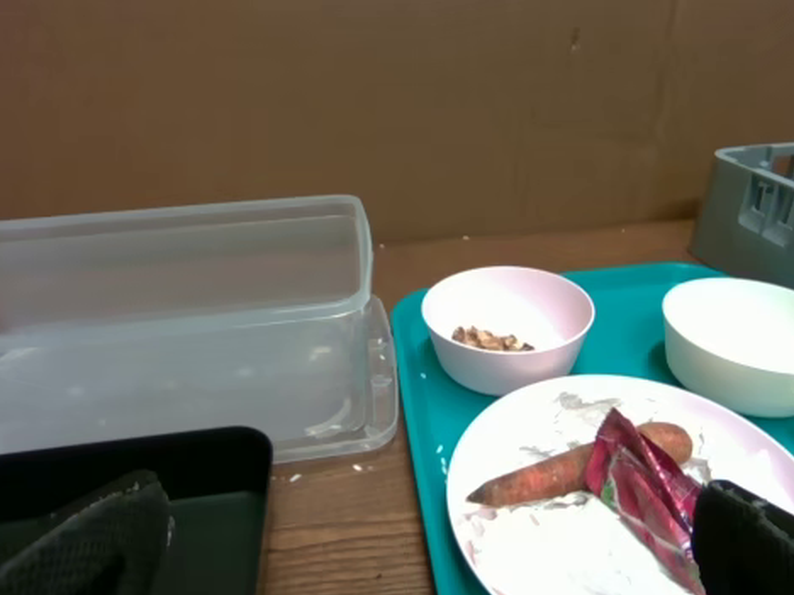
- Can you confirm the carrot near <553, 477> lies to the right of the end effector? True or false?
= true
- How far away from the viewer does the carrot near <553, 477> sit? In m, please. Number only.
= 0.289
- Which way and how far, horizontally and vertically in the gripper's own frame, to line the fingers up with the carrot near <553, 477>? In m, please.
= 0.064 to the right and 0.135 down
